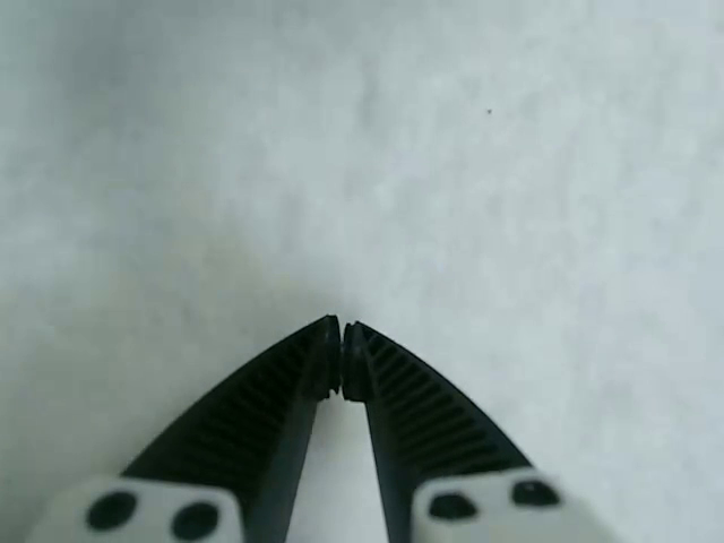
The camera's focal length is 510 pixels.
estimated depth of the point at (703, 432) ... 13.6 cm
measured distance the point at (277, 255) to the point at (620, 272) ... 9.3 cm
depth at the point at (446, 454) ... 8.7 cm
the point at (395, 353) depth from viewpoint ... 11.8 cm
